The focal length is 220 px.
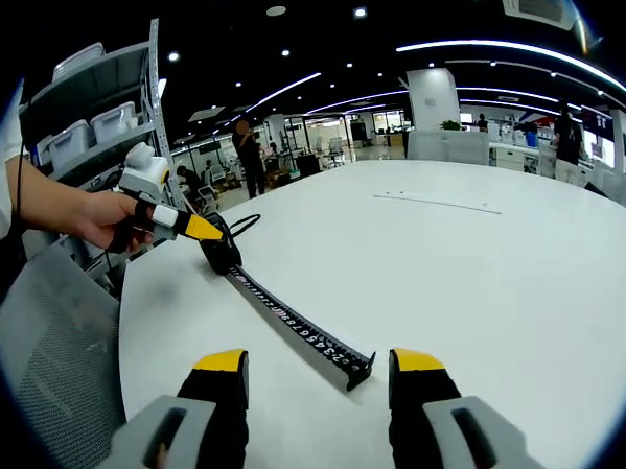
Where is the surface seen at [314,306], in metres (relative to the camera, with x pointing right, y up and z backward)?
(0.001, -0.071, -0.211)

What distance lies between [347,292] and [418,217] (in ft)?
0.716

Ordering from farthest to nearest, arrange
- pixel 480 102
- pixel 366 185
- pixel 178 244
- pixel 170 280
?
pixel 480 102, pixel 366 185, pixel 178 244, pixel 170 280

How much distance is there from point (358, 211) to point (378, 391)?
354 mm

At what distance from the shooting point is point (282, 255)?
32.5 centimetres

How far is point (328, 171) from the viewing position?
98.7cm

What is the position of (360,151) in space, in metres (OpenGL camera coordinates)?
(1.143, 2.053, -5.121)

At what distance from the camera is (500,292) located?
6.14 inches

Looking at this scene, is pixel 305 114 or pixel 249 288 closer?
pixel 249 288

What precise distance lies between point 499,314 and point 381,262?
15.1 centimetres

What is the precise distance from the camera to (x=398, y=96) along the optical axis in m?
4.751

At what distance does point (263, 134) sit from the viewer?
5.545 meters

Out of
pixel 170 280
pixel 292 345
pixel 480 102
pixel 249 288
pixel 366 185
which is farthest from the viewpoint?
pixel 480 102

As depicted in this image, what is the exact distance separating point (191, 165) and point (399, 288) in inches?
244.01

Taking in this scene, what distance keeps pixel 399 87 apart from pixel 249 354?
6441 millimetres

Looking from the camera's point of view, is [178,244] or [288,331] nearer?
[288,331]

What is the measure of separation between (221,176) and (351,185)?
5451mm

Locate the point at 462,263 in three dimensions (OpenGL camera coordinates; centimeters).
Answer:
(17.4, -3.2, -21.4)

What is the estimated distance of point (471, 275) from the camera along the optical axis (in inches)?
7.59

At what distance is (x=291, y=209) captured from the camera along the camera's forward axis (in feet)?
1.767

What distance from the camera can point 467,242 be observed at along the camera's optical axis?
25.0 centimetres

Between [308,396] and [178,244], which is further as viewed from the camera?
[178,244]

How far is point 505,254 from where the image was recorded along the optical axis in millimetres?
203
